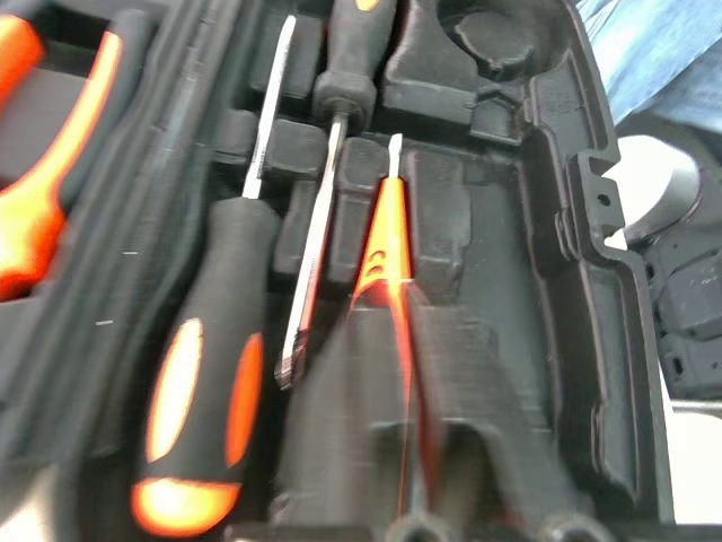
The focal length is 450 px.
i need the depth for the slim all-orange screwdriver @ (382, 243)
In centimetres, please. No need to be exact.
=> 13
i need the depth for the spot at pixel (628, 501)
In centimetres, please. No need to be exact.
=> 11
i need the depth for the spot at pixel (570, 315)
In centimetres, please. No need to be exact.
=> 14
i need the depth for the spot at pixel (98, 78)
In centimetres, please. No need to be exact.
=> 13
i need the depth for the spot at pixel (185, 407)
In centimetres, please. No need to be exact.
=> 10
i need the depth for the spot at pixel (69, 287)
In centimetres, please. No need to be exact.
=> 10
